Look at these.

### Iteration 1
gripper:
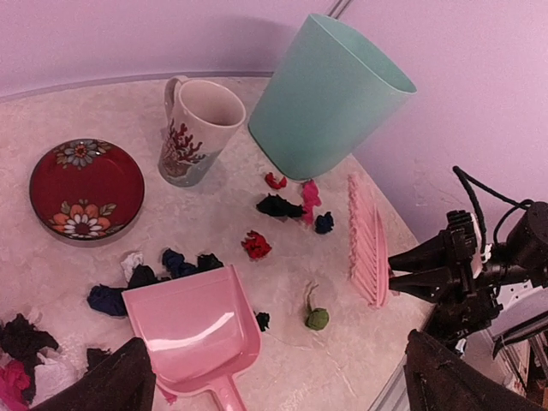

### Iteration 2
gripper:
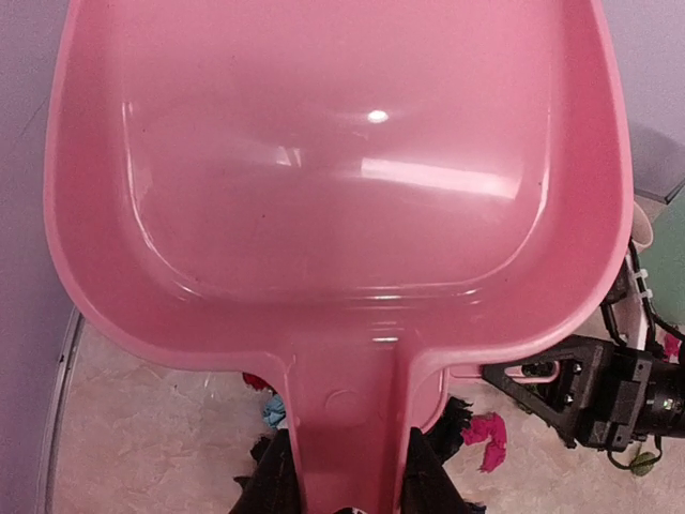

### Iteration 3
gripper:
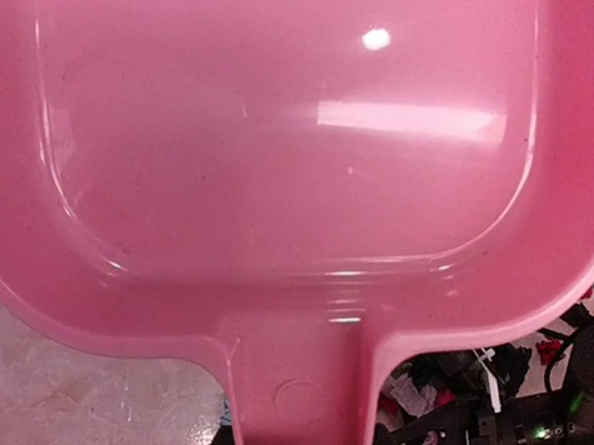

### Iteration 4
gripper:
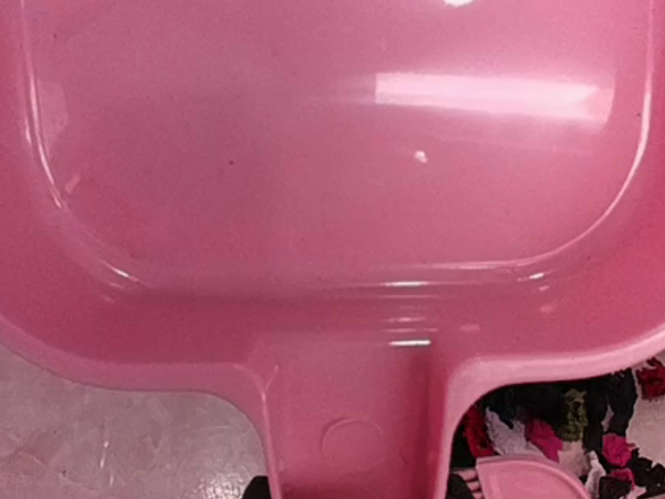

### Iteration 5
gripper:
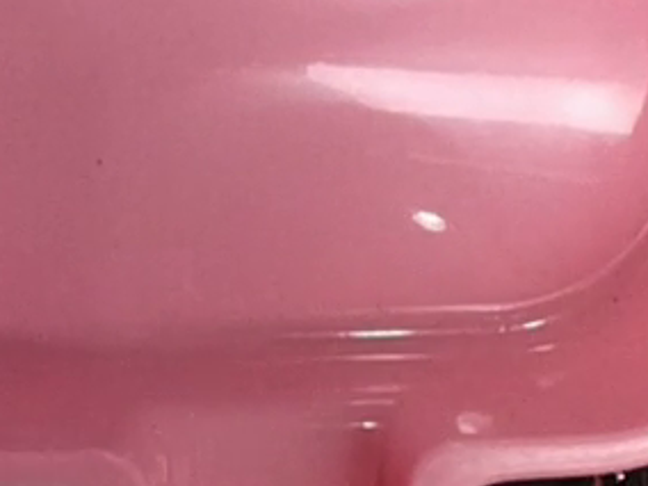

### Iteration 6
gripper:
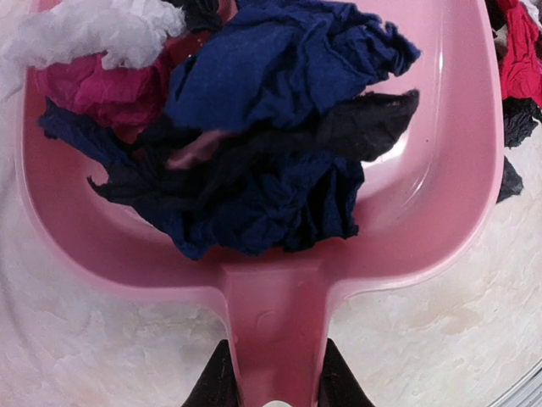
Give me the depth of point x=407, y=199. About 10.6 cm.
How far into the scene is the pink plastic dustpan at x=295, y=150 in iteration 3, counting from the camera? About 9.6 cm.
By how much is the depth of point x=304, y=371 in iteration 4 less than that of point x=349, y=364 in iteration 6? 5.1 cm.
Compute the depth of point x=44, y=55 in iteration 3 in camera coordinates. About 9.0 cm.
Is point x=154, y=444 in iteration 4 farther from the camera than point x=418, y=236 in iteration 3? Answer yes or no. Yes.
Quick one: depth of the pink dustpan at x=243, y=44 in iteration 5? About 9.5 cm.
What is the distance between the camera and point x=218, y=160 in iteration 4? About 9.5 cm.
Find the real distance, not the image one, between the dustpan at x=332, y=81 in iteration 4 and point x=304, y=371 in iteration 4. About 5.0 cm.
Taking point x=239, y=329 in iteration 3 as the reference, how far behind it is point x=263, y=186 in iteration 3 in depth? About 2.4 cm.
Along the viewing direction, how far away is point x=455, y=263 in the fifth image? About 9.7 cm.
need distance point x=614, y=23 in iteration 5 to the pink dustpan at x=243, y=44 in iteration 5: About 4.8 cm.
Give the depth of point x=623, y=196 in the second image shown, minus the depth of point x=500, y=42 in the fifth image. -2.6 cm.
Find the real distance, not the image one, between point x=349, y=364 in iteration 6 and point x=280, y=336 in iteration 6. About 6.8 cm.
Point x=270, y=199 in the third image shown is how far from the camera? About 9.6 cm.
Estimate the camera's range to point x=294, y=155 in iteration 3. About 9.6 cm.
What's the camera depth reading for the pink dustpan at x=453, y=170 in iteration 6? About 9.6 cm.
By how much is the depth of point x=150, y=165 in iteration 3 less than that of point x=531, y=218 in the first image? 14.7 cm.
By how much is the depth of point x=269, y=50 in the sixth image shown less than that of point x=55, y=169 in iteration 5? 3.2 cm.
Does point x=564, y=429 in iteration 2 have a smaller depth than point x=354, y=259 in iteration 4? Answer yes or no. No.
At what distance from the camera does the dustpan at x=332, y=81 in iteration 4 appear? About 9.4 cm.
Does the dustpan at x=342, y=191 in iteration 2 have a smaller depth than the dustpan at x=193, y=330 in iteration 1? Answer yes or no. Yes.
